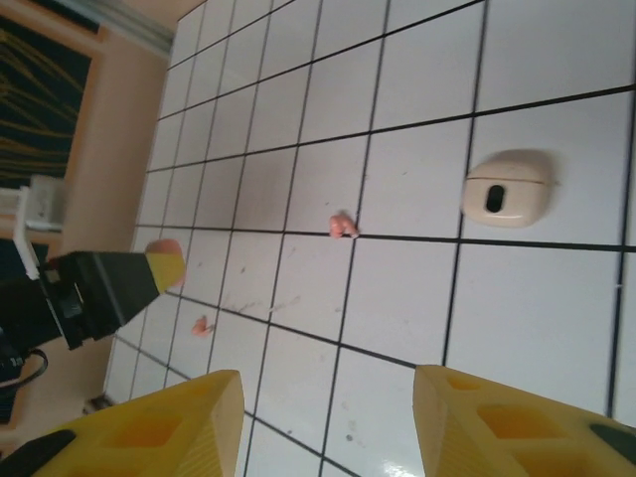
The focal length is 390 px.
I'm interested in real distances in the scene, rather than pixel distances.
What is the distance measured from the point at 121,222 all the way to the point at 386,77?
1.983ft

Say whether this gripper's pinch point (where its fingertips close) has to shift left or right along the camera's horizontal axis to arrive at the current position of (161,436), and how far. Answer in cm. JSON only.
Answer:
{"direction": "left", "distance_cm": 3.0}

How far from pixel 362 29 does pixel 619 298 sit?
337 mm

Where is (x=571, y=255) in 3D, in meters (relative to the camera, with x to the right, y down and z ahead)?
(0.160, 0.008, 0.245)

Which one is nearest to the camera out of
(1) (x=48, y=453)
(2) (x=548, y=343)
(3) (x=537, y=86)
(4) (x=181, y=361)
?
(1) (x=48, y=453)

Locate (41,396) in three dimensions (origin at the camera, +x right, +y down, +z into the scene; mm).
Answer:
(-488, 270, 685)

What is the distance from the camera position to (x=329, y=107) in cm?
41.9

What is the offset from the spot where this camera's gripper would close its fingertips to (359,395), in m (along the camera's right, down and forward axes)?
(0.033, 0.095, 0.240)

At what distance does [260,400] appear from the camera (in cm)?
41.4

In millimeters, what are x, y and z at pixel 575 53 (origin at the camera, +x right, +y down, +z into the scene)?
(175, -128, 263)

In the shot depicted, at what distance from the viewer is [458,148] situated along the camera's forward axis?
31.0cm

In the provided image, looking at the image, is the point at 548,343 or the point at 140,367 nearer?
the point at 548,343

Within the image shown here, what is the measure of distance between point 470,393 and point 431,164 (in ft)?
0.903

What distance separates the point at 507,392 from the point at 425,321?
0.783 ft

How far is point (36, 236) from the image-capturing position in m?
0.663

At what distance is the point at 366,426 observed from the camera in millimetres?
324

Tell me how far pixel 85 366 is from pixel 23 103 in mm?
475

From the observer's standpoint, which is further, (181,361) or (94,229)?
(94,229)

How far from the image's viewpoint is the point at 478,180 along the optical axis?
0.272m

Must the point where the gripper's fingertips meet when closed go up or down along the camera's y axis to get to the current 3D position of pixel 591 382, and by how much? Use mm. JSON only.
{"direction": "down", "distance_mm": 47}

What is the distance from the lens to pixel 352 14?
419mm

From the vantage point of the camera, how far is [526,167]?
0.257m

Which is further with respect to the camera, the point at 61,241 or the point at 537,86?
the point at 61,241

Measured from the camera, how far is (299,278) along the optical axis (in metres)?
0.405

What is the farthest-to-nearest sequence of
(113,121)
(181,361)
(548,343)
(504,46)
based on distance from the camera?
(113,121) → (181,361) → (504,46) → (548,343)

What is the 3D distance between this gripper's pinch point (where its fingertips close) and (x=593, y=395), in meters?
0.214

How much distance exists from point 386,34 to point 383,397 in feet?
1.108
